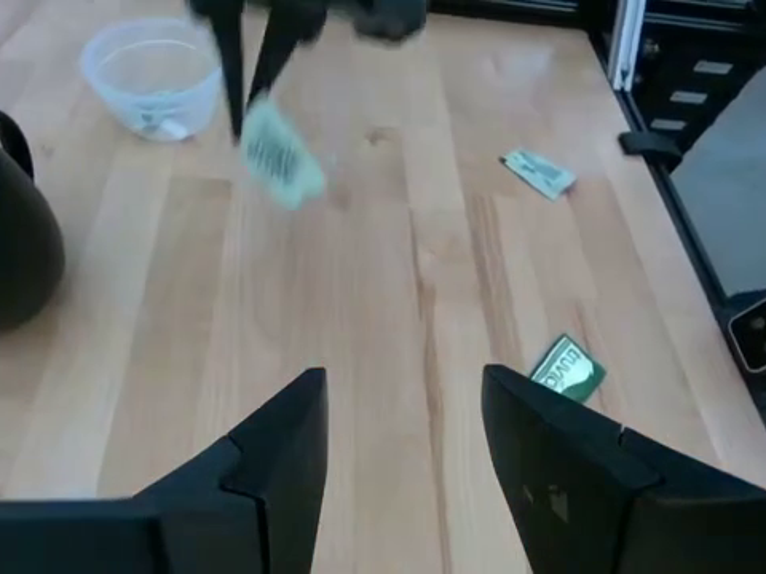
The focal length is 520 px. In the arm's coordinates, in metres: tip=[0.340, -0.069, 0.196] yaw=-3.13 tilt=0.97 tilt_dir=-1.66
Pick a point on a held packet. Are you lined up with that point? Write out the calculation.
Held packet: at (278, 152)
Going straight down, the gripper lands at: (316, 545)
Offset right in the image ≈ -0.038 m
Offset up in the image ≈ 0.178 m
Image right, in the arm's axes = (cos(yaw), sin(yaw)) = (cos(-3.13), sin(-3.13)) = (-1.000, -0.012)
Image up, in the arm's axes = (-sin(yaw), cos(yaw)) = (0.012, -1.000)
Move = offset right × image right + offset up × image up = -0.038 × (-1.000, -0.012) + 0.178 × (0.012, -1.000) = (0.040, -0.178) m
Goal = tip + move = (0.340, -0.069) + (0.040, -0.178) = (0.380, -0.247) m
Distance to move = √(0.040² + (-0.178)²) = 0.182 m
Lined up (within 0.02 m)? 0.182 ≥ 0.02, so no
